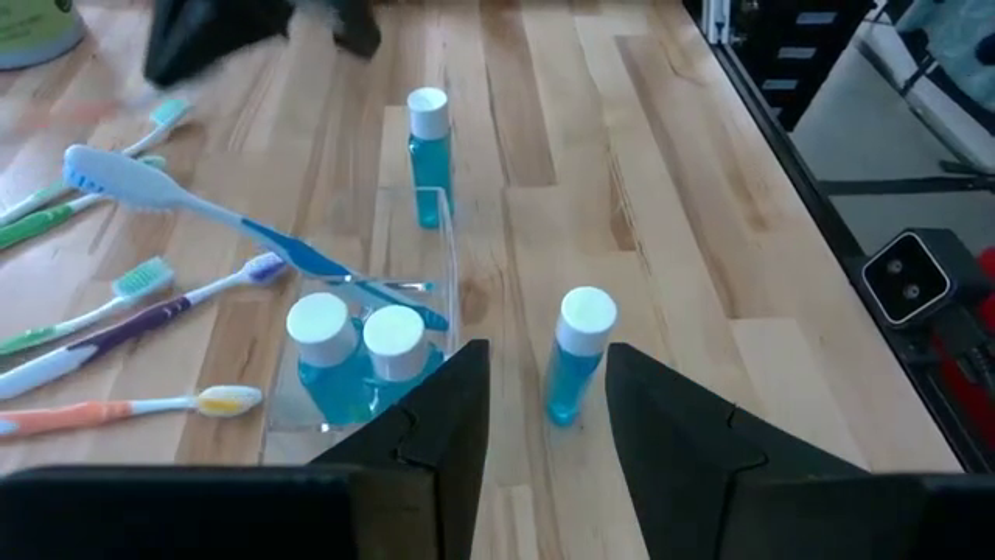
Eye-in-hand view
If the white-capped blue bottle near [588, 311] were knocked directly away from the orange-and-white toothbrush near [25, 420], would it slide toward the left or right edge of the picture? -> right
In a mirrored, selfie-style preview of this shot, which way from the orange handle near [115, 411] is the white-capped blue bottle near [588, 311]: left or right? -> left
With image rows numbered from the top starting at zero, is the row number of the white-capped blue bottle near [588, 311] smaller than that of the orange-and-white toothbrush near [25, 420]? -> yes
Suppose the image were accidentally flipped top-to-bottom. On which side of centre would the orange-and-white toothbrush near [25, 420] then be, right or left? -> left
